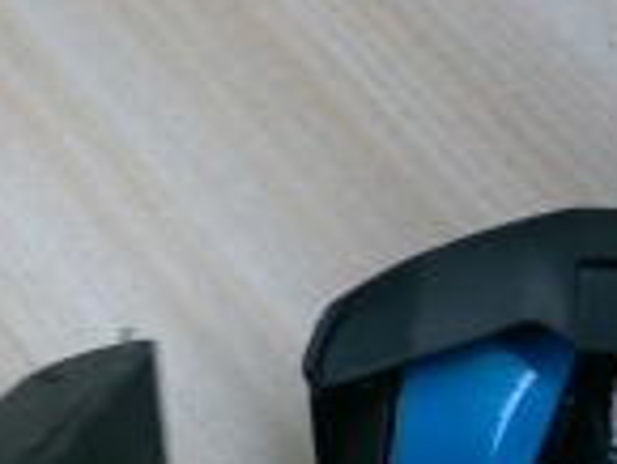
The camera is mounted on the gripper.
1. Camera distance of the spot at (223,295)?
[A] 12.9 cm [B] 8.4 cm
[A] 12.9 cm
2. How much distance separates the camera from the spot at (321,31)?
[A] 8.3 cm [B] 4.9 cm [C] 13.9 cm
[C] 13.9 cm
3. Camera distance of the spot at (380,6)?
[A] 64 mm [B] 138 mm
[B] 138 mm
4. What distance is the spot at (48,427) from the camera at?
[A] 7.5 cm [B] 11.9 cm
[A] 7.5 cm
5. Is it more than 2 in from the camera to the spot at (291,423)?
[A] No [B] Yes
[B] Yes
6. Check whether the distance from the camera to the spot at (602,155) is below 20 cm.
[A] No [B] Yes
[B] Yes
